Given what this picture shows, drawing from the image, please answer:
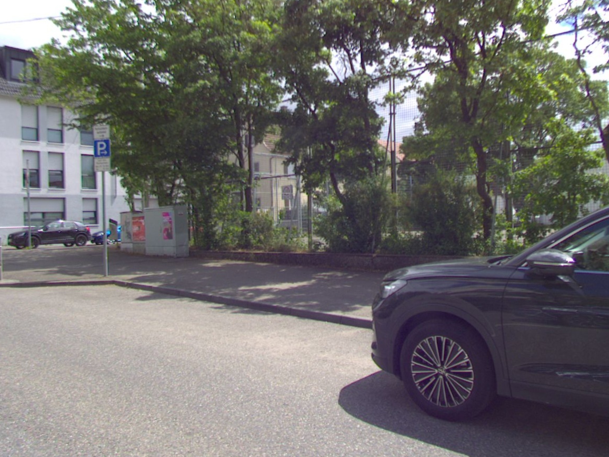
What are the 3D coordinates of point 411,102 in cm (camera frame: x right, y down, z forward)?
(259, -294, 1246)

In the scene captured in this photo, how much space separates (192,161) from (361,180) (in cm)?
548

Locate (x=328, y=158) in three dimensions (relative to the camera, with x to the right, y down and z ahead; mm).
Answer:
(600, -1693, 13094)

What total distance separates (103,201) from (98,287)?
26.0 m

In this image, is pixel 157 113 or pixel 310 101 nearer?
pixel 310 101

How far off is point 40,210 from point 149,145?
19.4 metres

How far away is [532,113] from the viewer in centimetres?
933

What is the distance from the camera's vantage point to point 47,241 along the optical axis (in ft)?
96.8

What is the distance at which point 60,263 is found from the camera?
16.9 meters

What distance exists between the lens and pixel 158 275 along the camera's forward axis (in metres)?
12.8

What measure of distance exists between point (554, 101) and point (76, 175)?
31912 mm

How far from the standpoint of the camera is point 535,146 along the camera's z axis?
1054 cm

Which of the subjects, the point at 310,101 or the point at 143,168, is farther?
the point at 143,168

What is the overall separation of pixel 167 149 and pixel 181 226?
2620 millimetres

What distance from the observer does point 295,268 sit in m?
13.3

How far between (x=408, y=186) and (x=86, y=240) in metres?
24.0

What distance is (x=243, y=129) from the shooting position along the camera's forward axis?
15.1 m

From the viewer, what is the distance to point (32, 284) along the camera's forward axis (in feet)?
39.2

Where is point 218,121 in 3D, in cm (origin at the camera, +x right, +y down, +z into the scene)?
(-277, -334, 1691)

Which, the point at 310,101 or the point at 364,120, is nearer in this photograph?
the point at 364,120

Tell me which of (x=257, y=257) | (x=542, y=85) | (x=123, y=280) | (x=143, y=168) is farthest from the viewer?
(x=143, y=168)

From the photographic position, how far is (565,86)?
29.6 feet

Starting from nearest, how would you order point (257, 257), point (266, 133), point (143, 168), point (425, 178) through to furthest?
point (425, 178) < point (266, 133) < point (257, 257) < point (143, 168)
